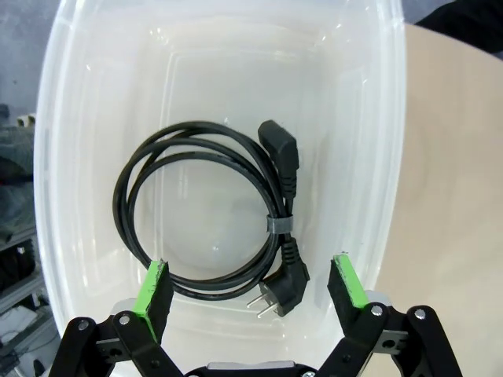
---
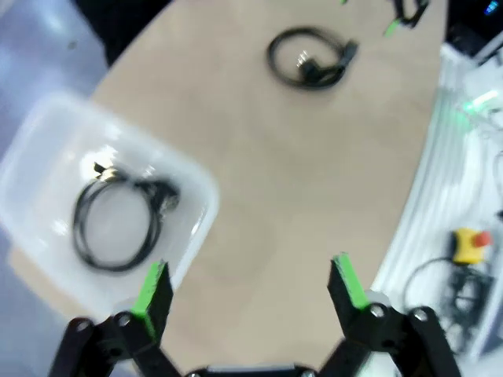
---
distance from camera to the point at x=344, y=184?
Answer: I'd estimate 44.7 cm.
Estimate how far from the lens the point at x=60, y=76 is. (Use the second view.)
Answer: I'd estimate 146.5 cm.
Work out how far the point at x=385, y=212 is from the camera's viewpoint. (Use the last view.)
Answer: Close to 44.1 cm.
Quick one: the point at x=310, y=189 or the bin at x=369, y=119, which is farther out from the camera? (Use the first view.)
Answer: The point at x=310, y=189 is further.
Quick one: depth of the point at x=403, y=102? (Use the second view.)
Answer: Around 48.5 cm.
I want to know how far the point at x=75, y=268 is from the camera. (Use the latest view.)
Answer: Somewhere near 37.3 cm.
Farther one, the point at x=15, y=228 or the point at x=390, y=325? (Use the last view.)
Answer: The point at x=15, y=228 is more distant.
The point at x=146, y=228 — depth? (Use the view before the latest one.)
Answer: 26.0 cm from the camera.
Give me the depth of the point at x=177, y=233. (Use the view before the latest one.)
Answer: Maybe 25.7 cm.
